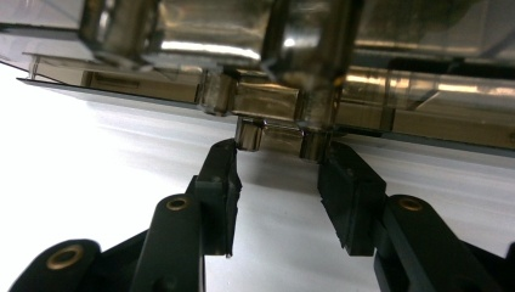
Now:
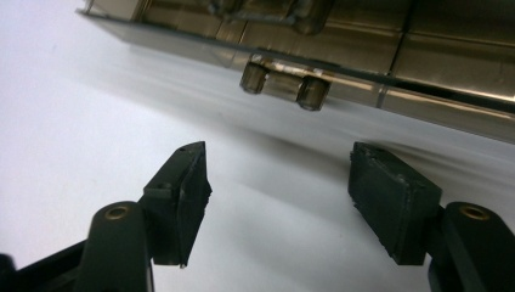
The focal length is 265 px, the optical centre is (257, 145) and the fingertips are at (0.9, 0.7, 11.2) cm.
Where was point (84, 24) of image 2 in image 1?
[30, 88]
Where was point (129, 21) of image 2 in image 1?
[80, 87]
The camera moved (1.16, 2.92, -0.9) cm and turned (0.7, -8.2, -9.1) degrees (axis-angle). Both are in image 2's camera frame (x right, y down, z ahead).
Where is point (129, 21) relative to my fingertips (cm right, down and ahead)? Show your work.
Same point in image 1: (80, 87)
Lens distortion: small
With the camera's turn undone = (80, 87) rotated by (-0.7, 8.2, 9.1) degrees = (141, 72)
Shift in y = 72 - 21 = 51 px
Pixels from centre = 72 - 145 = -73 px
Depth = (focal length * move down - pixels from centre * move ahead) / shift = (265 * 2.92 - (-73) * (-0.9)) / 51 = (773.8 - 65.7) / 51 = 708.1 / 51 = 13.9 cm
Right of the camera = (x - centre x) * depth / focal length = (129 - 257) * 13.9 / 265 = -6.7 cm
Down from the camera = (y - centre y) * depth / focal length = (21 - 145) * 13.9 / 265 = -6.5 cm
Offset = (right, down, depth) - fingertips = (-6.7, -6.5, 13.9) - (0.9, 0.7, 11.2) = (-7.6, -7.2, 2.7) cm
Between the fingers? no
